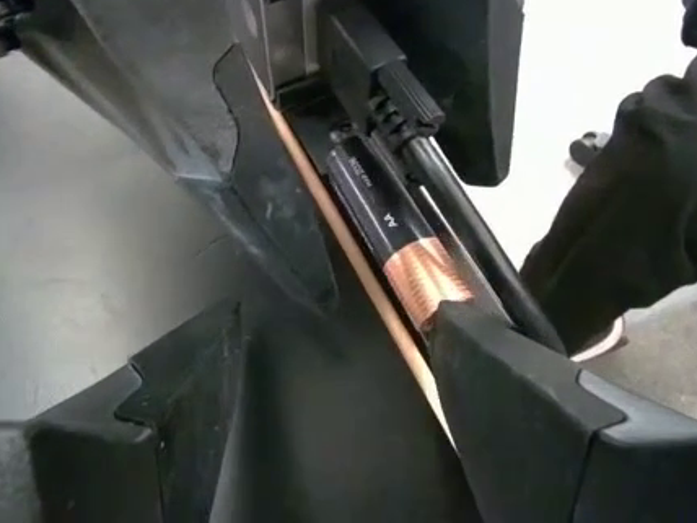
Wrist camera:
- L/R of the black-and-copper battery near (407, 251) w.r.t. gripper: right
